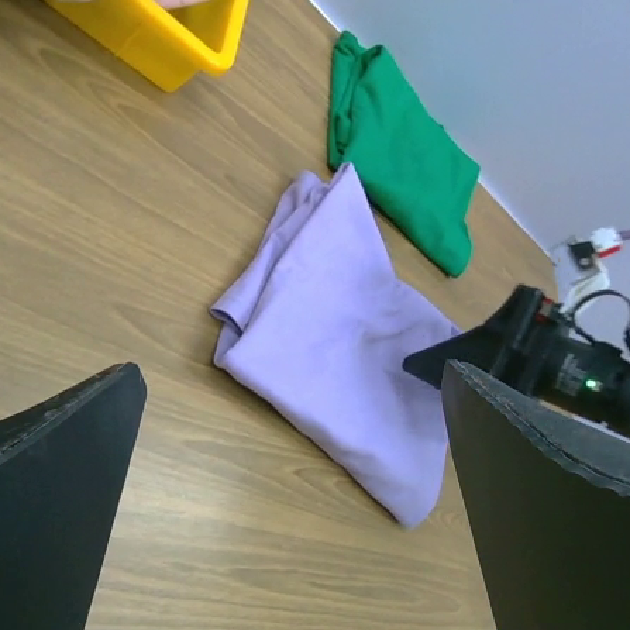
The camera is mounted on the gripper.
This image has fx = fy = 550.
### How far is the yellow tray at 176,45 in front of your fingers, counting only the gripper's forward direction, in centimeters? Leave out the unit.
28.5

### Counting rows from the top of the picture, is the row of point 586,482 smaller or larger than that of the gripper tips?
larger

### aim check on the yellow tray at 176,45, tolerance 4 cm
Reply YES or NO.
NO

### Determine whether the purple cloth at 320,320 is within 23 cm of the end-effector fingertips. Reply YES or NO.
NO

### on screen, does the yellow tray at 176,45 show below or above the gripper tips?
above

